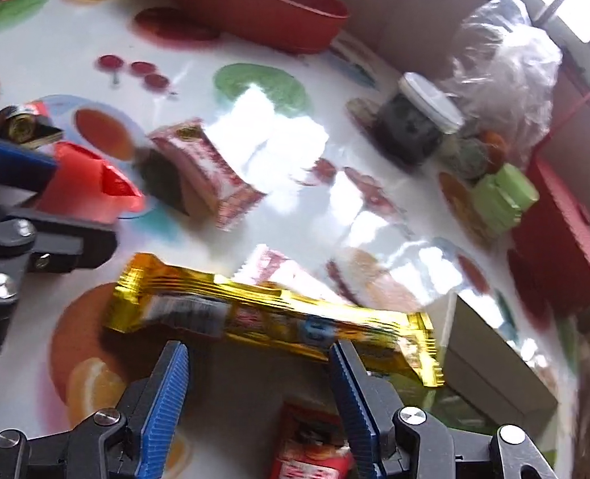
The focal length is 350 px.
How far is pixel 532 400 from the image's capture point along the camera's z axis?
0.625ft

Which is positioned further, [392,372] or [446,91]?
[446,91]

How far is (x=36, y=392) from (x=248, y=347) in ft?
0.297

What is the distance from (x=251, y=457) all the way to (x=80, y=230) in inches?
4.23

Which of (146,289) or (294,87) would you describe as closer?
(146,289)

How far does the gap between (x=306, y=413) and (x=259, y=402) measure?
0.066 ft

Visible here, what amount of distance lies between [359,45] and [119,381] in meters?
0.531

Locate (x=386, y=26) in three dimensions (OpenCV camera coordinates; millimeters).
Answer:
(154, -339, 472)

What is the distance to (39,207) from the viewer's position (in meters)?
0.108

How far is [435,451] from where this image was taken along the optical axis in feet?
0.205

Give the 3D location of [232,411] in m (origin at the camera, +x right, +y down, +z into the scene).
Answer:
(-0.024, 0.069, 0.126)

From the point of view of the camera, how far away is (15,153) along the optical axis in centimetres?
10.6

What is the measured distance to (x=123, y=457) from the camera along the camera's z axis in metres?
0.060

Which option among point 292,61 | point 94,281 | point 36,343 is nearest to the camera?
point 36,343

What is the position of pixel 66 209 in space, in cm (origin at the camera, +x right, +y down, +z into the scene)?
(-8.2, -1.2, 10.7)

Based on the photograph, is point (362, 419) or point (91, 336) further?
point (91, 336)

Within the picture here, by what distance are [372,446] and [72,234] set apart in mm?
107

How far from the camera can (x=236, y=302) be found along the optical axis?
0.401 ft

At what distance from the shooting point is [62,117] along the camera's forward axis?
0.527 feet

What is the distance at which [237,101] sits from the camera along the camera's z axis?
0.782 ft

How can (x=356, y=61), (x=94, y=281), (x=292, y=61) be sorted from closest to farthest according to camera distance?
(x=94, y=281), (x=292, y=61), (x=356, y=61)

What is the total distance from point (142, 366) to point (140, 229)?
0.064 metres

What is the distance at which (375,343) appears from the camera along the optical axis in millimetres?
127
